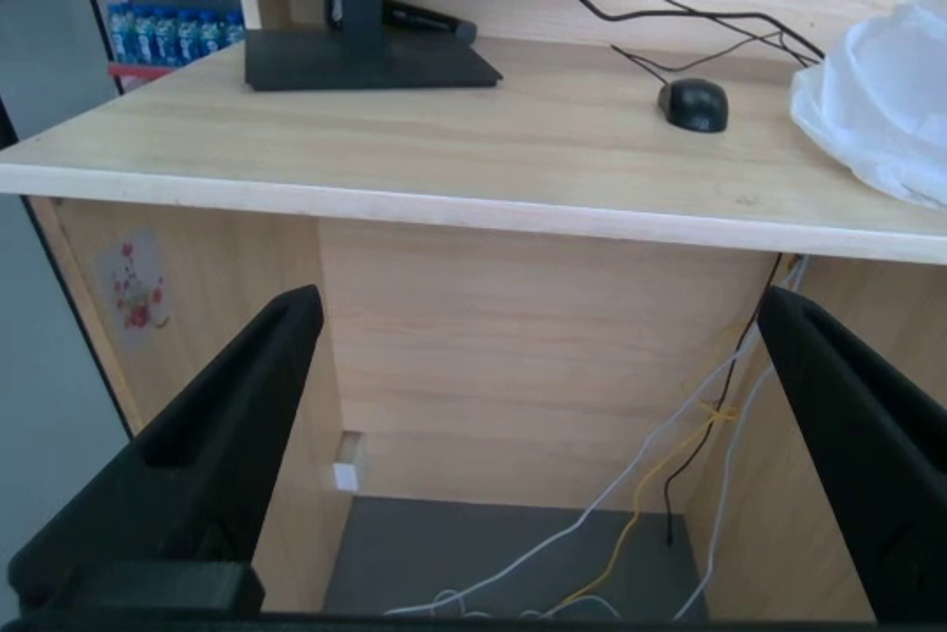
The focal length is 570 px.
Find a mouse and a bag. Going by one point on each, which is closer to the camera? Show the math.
Mouse: at (691, 97), depth ≈ 46.5 cm
Bag: at (930, 111), depth ≈ 35.3 cm
Comparison: 35.3 < 46.5
Answer: bag
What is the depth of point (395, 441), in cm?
112.5
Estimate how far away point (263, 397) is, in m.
0.098
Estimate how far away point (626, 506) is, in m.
1.207
